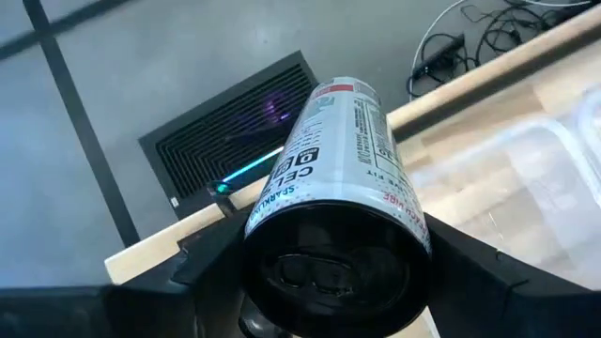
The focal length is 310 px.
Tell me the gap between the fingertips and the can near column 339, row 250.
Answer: Roughly 1.1 inches
